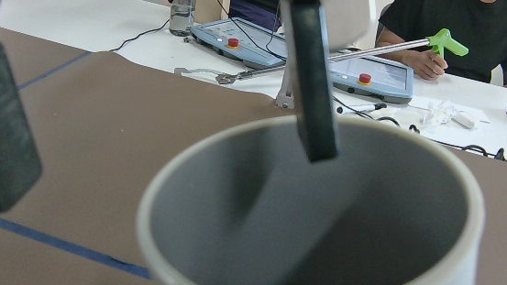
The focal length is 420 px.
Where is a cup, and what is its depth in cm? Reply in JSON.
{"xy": [247, 223], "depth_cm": 14.3}
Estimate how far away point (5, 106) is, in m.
0.10
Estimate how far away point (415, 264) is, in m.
0.14
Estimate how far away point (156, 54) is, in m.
1.08
